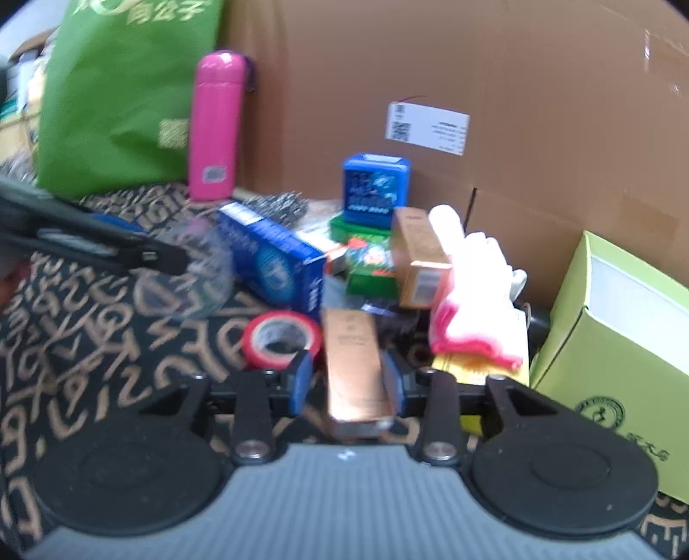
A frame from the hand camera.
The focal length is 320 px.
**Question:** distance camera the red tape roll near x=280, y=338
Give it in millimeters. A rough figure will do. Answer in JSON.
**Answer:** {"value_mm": 200}

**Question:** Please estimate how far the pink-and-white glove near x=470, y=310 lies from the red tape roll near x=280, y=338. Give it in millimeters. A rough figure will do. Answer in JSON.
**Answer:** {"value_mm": 115}

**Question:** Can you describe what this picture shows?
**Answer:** A gripper with two jaws faces a pile of small boxes and household items on a dark patterned cloth, with brown cardboard behind them.

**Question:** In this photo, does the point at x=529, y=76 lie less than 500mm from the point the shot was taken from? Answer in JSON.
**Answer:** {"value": true}

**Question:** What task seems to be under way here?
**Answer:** Picking items from a pile

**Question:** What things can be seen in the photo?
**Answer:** There are several small boxes, a roll of tape, white and pink gloves, a pink bottle, a green bag, a light green box, a large cardboard panel and a patterned cloth, with gripper jaws in front.

